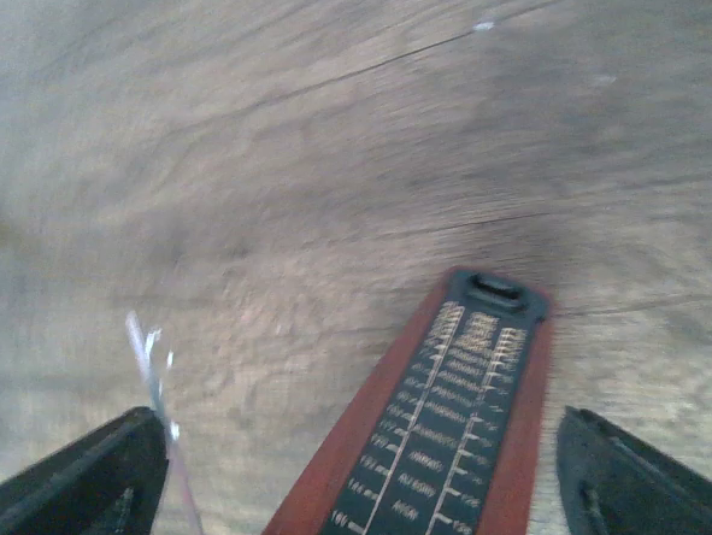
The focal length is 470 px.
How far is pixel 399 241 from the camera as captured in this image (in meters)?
0.201

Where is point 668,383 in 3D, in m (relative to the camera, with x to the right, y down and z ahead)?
(0.106, 0.039, 0.158)

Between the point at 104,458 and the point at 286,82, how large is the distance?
20.2 cm

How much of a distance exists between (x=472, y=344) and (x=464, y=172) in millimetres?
79

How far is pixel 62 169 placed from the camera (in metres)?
0.295

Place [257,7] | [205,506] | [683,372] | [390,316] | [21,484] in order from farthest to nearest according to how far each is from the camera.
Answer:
[257,7], [205,506], [390,316], [683,372], [21,484]

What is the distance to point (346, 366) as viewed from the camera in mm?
204

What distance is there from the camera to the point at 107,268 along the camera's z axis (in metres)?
0.268

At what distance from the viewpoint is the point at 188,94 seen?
261mm

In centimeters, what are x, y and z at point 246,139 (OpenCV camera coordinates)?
(-5.6, -6.6, 24.1)

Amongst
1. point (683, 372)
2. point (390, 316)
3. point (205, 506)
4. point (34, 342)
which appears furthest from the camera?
point (34, 342)

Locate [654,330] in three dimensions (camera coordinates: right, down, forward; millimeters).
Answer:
(103, 22, 161)

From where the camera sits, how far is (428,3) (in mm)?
210

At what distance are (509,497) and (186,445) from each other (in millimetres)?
167

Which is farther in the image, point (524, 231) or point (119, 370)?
point (119, 370)

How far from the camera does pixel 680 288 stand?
16.0 cm

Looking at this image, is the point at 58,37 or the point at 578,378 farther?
the point at 58,37

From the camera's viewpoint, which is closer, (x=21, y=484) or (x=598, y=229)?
(x=21, y=484)

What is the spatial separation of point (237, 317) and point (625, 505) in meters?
0.184

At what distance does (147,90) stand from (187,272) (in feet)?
0.380

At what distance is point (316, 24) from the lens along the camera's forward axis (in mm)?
233

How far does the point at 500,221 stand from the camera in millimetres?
186

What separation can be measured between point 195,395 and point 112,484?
16.0cm
